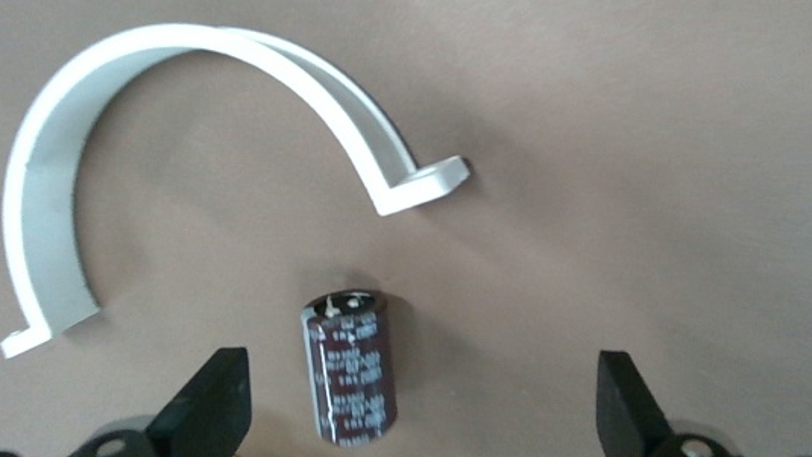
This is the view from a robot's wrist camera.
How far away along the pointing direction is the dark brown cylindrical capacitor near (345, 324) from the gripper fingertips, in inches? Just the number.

1.3

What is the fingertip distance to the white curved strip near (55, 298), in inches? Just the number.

6.5

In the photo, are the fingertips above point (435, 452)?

yes

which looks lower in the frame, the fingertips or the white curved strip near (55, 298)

the fingertips

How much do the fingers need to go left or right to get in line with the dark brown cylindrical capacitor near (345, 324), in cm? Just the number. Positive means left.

2.8

